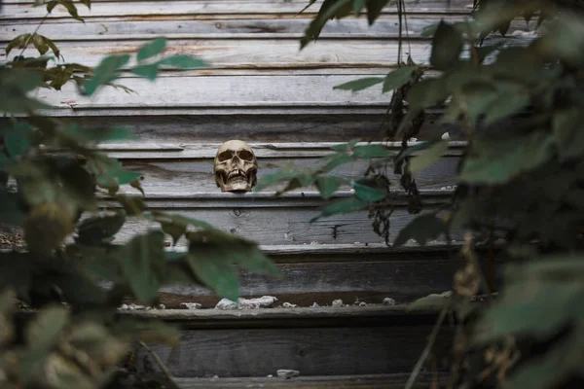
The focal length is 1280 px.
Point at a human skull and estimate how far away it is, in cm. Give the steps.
Location: (236, 166)
Endpoints: (233, 140), (237, 191)
Apparent size = sqrt((237 - 233)^2 + (191 - 140)^2) = 51 px
Actual size ≈ 18.0 cm
Distance = focal length * actual size / apparent size = 1280 * 18.0 / 51 = 451.8 cm
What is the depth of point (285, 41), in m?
5.536
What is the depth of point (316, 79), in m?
5.281
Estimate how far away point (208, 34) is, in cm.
550.4
